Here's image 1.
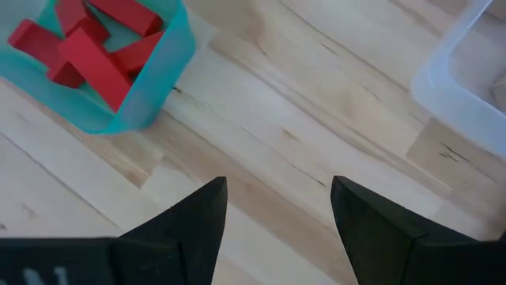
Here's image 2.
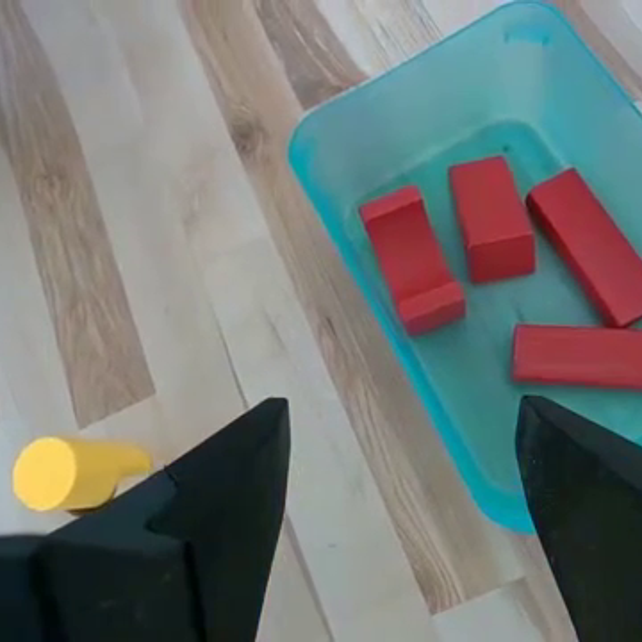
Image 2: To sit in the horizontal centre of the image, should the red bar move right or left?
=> left
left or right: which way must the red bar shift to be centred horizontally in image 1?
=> right
